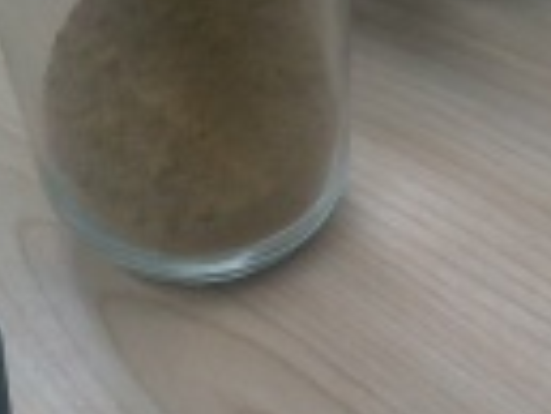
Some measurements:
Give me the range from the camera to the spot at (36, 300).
around 187 millimetres
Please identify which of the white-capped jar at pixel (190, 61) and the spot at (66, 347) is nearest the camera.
the white-capped jar at pixel (190, 61)
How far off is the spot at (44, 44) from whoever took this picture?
around 155 millimetres
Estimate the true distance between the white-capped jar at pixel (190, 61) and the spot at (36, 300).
around 64 millimetres
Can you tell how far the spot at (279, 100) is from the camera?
around 162 millimetres
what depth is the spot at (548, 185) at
around 204 millimetres
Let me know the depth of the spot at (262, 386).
around 168 millimetres
